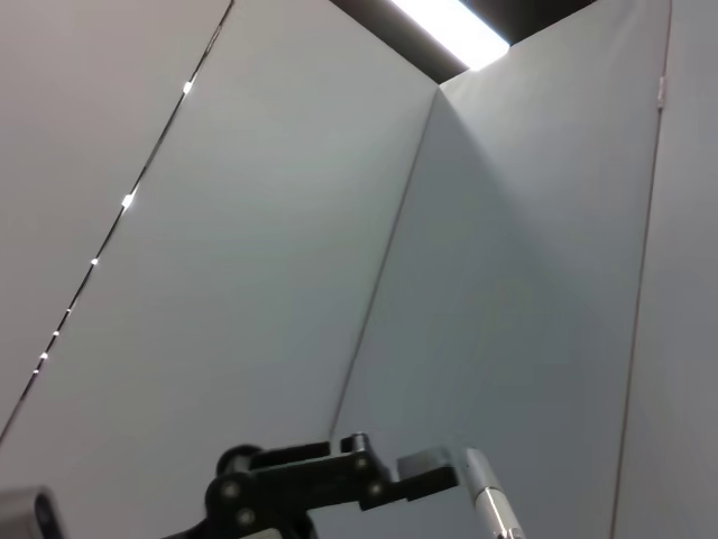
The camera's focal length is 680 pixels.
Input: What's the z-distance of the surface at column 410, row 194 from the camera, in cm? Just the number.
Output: 104.3
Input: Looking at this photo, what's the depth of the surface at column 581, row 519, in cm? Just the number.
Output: 57.0
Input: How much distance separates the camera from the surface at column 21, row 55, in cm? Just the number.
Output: 73.2
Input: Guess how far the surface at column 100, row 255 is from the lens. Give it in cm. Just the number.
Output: 75.5
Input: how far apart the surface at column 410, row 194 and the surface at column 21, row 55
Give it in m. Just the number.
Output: 0.547
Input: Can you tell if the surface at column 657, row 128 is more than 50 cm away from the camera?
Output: yes
